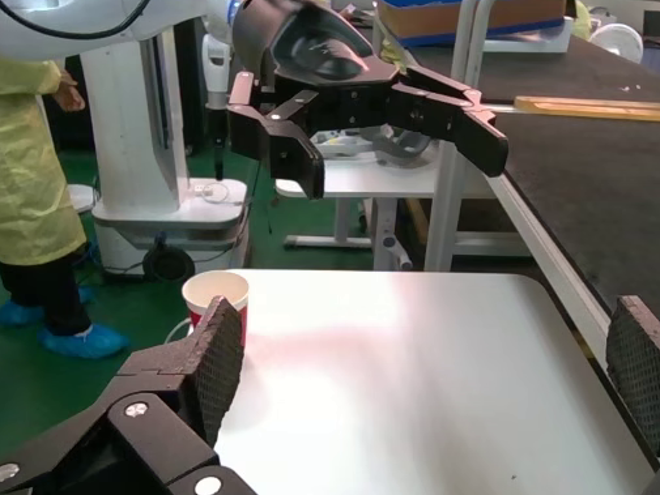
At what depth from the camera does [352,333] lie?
77.1 cm

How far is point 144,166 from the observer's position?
2.061m

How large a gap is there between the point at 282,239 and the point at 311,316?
5.576 ft

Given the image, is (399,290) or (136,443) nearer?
(136,443)

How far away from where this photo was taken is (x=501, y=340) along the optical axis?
29.63 inches

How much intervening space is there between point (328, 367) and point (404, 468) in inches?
6.94

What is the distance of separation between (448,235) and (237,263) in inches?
50.15

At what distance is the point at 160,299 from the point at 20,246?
0.561 meters

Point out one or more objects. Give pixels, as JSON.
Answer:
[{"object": "red paper cup", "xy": [216, 293]}]

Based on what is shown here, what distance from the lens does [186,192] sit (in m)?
2.219

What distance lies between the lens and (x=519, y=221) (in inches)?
26.42

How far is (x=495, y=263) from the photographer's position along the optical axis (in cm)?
113.8

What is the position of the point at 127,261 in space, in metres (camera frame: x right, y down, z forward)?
(-0.756, 0.057, 2.232)

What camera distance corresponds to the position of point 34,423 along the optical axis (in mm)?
1619

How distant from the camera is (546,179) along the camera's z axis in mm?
713

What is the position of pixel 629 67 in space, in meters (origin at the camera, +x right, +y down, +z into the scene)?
(0.712, -0.430, 1.311)

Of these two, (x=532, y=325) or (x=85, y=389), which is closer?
(x=532, y=325)

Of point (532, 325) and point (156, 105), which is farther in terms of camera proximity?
point (156, 105)
